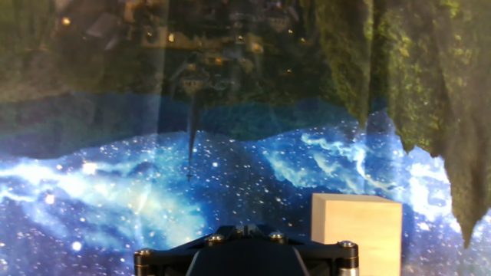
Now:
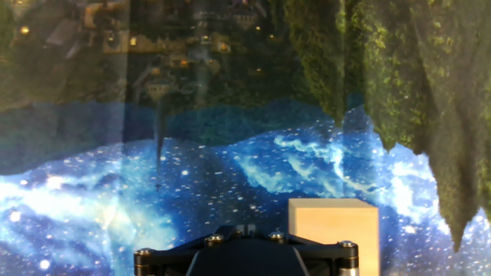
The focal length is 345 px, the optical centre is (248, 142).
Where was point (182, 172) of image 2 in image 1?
[213, 164]
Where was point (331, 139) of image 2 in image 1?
[354, 139]
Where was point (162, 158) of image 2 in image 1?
[194, 149]
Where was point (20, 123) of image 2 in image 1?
[58, 109]
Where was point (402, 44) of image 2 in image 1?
[424, 54]
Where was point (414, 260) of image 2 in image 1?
[427, 255]
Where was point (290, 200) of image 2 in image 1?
[314, 194]
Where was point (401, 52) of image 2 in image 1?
[423, 61]
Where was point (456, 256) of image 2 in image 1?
[465, 252]
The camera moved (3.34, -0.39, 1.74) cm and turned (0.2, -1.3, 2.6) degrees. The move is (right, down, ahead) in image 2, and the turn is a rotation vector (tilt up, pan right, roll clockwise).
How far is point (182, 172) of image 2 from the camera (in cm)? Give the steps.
In image 1: (213, 164)
Lens distortion: small
With the camera's turn undone = (213, 164) rotated by (-0.2, 1.3, -2.6) degrees = (222, 167)
Shift in x = 222 - 182 = 40 px
Pixels from centre = 222 - 248 = -26 px
Depth = (focal length * move right - pixels from centre * move ahead) / shift = (345 * 3.34 - (-26) * 1.74) / 40 = (1152.3 - (-45.24)) / 40 = 1197.54 / 40 = 29.9 cm
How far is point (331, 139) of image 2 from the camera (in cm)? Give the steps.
In image 1: (354, 139)
Lens distortion: small
With the camera's turn undone = (354, 139) rotated by (-0.2, 1.3, -2.6) degrees = (362, 135)
Shift in x = 362 - 331 = 31 px
Pixels from centre = 362 - 248 = 114 px
Depth = (focal length * move right - pixels from centre * move ahead) / shift = (345 * 3.34 - 114 * 1.74) / 31 = (1152.3 - 198.36) / 31 = 953.94 / 31 = 30.8 cm
